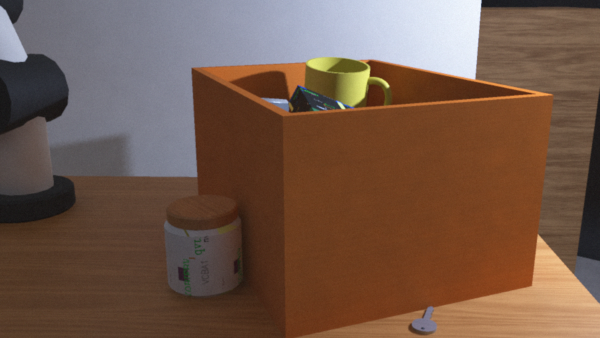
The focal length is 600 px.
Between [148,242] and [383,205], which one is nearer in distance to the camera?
[383,205]

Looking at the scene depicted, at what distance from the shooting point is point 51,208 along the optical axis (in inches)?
35.39

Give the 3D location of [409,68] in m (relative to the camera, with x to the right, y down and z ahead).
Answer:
(0.158, -0.145, 0.859)

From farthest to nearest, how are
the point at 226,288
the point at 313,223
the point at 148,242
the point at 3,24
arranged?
1. the point at 3,24
2. the point at 148,242
3. the point at 226,288
4. the point at 313,223

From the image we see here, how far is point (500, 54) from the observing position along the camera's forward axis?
196.3 centimetres

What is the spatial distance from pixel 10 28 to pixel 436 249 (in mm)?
689

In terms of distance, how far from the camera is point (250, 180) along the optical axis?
2.091 feet

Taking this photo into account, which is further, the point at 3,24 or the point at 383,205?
the point at 3,24

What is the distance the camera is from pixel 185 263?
0.644 m

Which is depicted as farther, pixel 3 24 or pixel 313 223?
pixel 3 24

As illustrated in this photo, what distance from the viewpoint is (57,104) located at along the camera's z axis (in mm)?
918

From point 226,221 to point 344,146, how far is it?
174 mm

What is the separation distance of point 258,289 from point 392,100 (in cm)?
39.6

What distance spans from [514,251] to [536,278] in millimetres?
70

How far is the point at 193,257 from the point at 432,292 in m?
0.257

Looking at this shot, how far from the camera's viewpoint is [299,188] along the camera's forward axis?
0.543 m

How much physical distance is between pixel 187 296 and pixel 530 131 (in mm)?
409

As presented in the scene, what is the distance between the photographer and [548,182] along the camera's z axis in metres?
2.075

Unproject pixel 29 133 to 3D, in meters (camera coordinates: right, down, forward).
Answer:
(-0.401, -0.052, 0.883)

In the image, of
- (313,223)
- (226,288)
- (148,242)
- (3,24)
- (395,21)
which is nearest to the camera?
(313,223)

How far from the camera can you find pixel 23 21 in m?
1.248

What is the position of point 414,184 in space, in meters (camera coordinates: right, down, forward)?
(0.113, 0.016, 0.588)

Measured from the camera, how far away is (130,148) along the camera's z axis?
4.313 ft
